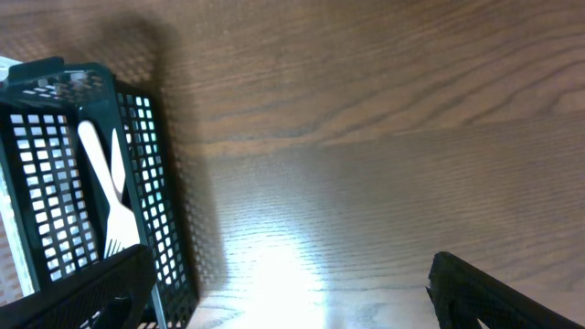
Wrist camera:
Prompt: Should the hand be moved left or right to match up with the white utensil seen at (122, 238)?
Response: left

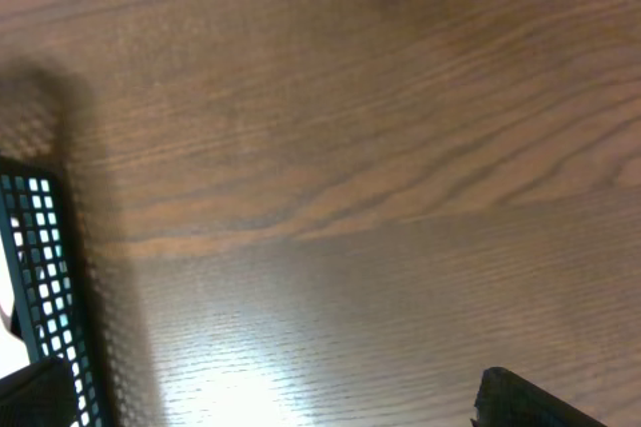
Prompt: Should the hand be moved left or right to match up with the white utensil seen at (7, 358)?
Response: left

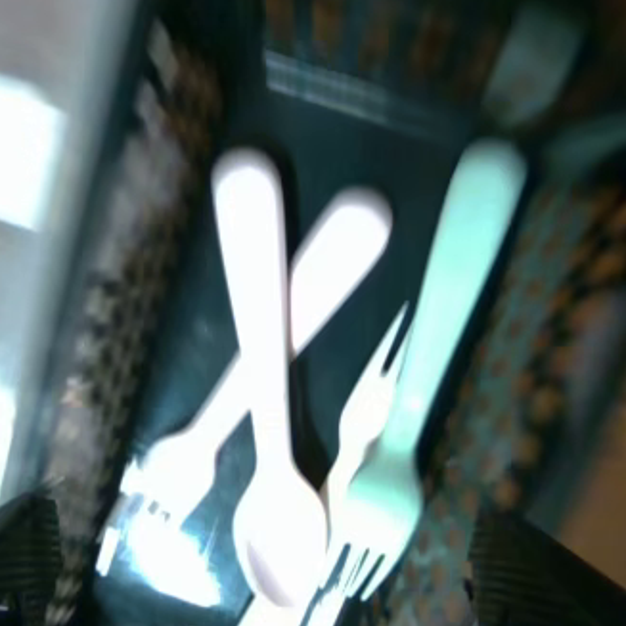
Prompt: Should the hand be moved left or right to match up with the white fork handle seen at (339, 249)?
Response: right

